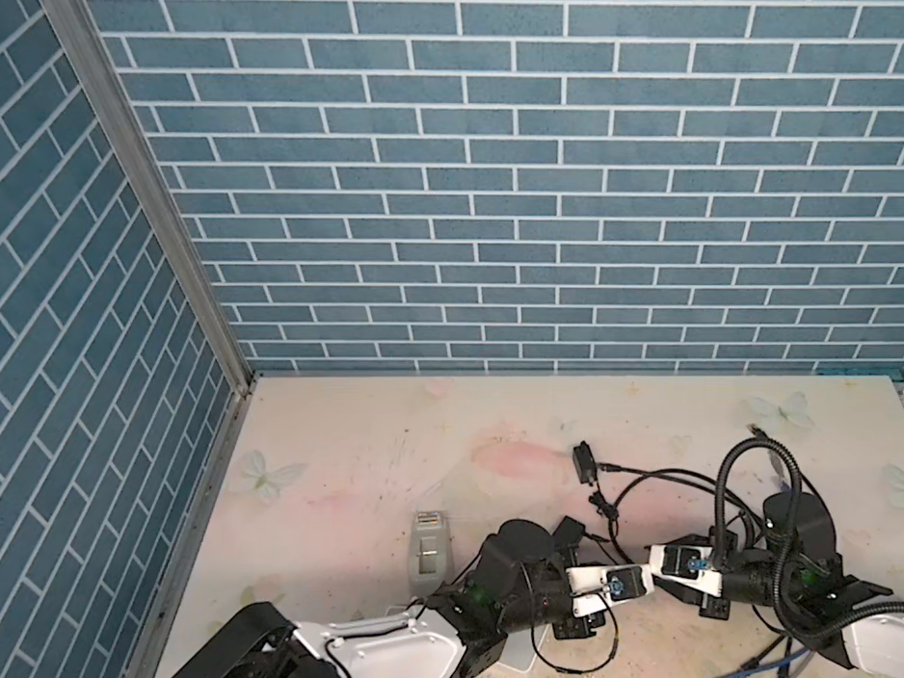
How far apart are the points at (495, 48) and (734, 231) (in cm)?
42.7
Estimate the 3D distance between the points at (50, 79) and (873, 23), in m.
0.96
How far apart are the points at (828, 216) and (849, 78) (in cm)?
19.5
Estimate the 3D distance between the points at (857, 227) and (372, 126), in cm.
70.9
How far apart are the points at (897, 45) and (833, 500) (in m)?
0.61
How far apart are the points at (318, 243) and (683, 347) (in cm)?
61.9
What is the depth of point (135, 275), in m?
0.97
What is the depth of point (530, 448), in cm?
113.3
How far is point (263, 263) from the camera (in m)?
1.10
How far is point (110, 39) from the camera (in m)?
0.85
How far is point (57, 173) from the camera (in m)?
0.82
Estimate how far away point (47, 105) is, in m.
0.82
